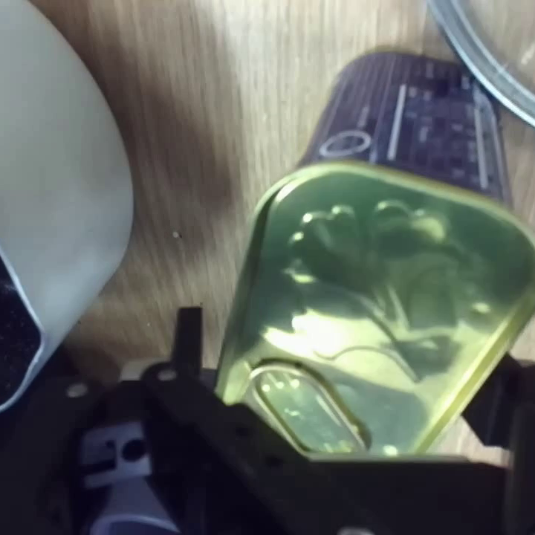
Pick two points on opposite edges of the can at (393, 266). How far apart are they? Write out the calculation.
True span ≈ 6.1 cm
Edge pixels: (270, 190), (513, 340)
Apparent span = √((513 − 270)² + (340 − 190)²) = 286 px
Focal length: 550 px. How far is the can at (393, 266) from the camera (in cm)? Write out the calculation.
Distance from the camera = focal length × true span / apparent span = 550 × 6.1 / 286 = 11.7 cm
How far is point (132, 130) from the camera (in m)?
0.205
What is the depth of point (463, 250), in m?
0.111
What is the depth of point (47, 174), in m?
0.163
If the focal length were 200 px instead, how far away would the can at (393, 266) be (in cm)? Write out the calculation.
Distance from the camera = focal length × true span / apparent span = 200 × 6.1 / 286 = 4.3 cm
